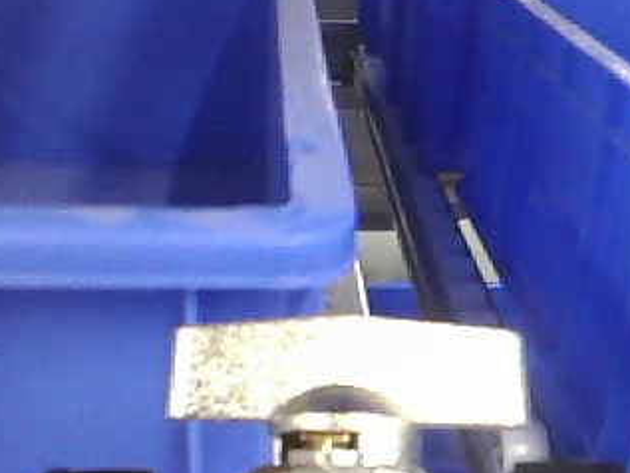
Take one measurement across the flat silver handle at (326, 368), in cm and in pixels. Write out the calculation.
Real size ≈ 3.8 cm
Endpoints: (172, 365), (526, 374)
Apparent size = √((526 - 172)² + (374 - 365)²) = 354 px
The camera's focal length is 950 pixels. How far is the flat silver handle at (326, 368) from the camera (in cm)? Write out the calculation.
Distance = focal length · real size / apparent size = 950 · 3.8 / 354 = 10.2 cm
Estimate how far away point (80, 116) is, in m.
0.683
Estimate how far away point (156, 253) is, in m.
0.233
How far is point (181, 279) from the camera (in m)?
0.235
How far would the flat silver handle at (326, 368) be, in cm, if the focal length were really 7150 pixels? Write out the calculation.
Distance = focal length · real size / apparent size = 7150 · 3.8 / 354 = 76.8 cm
